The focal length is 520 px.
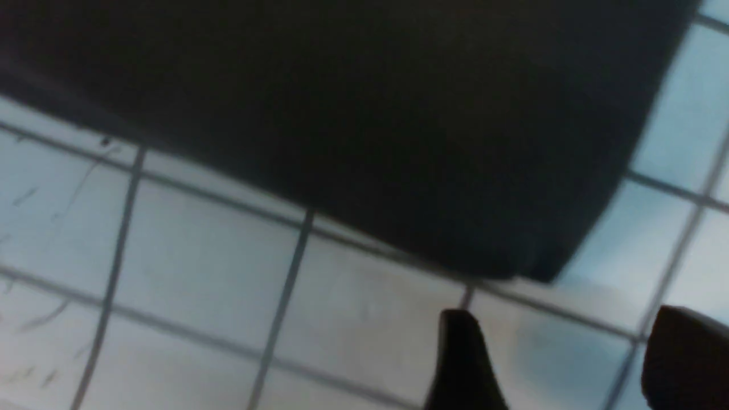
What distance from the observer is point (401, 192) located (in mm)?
140

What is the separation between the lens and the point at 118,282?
0.150 meters

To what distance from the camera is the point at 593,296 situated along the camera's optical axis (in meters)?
0.142

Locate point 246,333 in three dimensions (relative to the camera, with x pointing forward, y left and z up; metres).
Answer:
(0.150, 0.037, -0.035)

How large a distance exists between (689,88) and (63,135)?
16.5 cm

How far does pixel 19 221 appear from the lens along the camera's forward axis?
148mm

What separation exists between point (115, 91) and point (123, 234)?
39 mm

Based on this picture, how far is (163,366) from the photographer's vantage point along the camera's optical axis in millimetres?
153

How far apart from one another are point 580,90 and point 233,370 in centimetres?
12.3

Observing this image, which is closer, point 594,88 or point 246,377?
point 594,88

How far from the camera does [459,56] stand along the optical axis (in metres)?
0.132

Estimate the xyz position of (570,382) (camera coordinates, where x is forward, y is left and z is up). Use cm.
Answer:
(14.6, -5.5, -4.7)

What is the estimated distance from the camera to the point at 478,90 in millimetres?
133

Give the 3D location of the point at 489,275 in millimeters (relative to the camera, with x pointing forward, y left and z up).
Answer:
(143, -32, -17)

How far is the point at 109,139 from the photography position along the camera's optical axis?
0.467 ft

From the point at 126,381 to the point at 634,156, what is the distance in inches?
6.18

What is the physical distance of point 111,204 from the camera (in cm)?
14.6

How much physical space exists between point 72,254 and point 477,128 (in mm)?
120

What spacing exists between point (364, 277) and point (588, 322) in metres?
0.063
